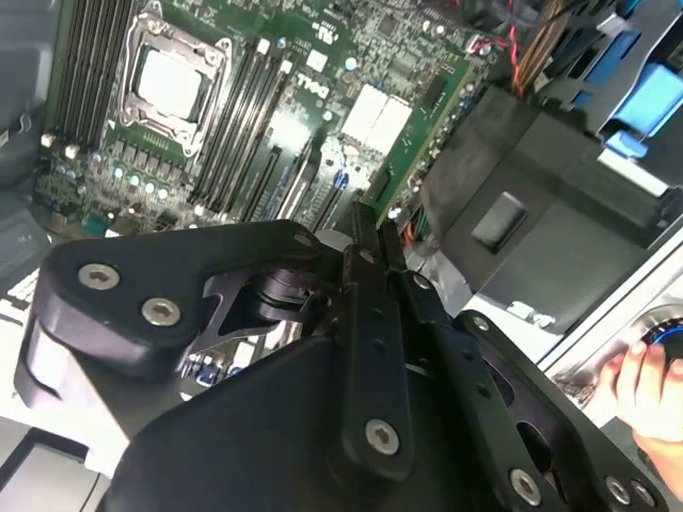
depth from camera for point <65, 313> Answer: 2.6 in
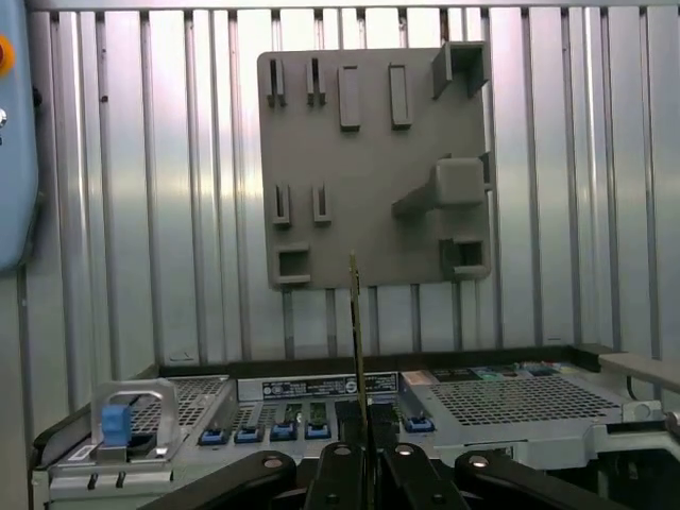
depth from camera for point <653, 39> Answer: 16.1 in
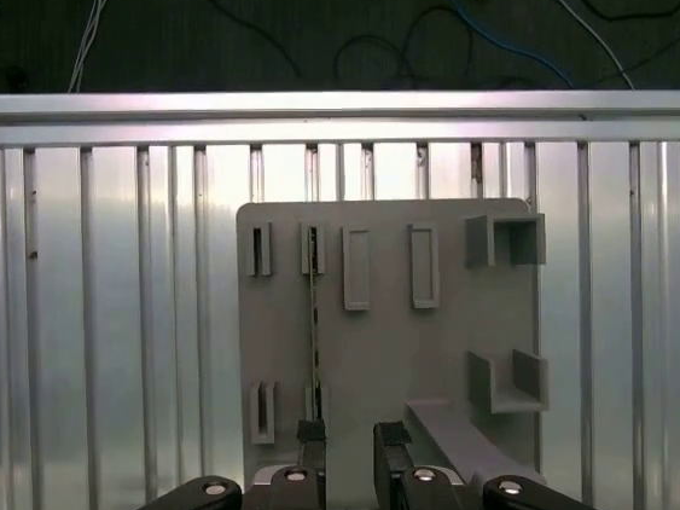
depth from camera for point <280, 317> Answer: 13.0 in
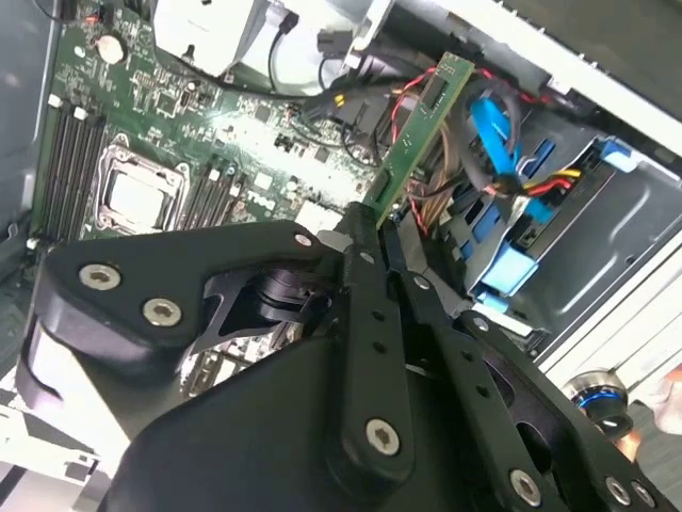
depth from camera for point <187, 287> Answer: 3.1 in
